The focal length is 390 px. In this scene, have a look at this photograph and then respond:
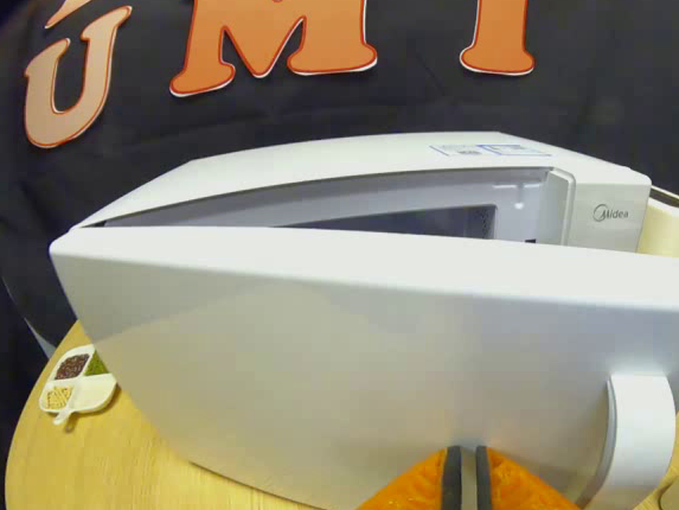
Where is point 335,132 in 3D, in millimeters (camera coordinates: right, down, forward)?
(-19, -252, 664)

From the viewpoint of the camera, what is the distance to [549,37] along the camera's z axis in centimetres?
55.0

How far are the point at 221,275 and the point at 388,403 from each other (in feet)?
0.273

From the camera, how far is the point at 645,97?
1.833ft

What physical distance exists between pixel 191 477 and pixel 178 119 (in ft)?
2.089

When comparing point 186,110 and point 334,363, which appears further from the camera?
point 186,110

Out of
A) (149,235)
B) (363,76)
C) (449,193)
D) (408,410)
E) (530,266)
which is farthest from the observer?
(363,76)

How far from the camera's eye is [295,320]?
0.130 m

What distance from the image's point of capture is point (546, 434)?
0.115m

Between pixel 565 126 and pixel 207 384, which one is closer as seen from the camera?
pixel 207 384

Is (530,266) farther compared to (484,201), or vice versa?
(484,201)

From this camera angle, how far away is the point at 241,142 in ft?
2.189

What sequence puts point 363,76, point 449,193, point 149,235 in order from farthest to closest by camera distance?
point 363,76, point 449,193, point 149,235

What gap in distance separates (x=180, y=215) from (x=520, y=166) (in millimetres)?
223

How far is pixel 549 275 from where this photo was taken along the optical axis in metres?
0.097

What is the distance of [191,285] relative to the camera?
144 millimetres

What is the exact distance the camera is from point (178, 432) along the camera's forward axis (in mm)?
242

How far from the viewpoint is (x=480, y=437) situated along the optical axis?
127mm

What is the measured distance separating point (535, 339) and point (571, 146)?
0.747 metres

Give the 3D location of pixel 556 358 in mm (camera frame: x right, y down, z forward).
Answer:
(66, 37, 99)

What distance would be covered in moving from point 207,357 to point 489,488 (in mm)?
133

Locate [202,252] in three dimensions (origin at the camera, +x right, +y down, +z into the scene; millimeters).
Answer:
(-54, -2, 142)

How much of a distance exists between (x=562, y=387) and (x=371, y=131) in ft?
2.091
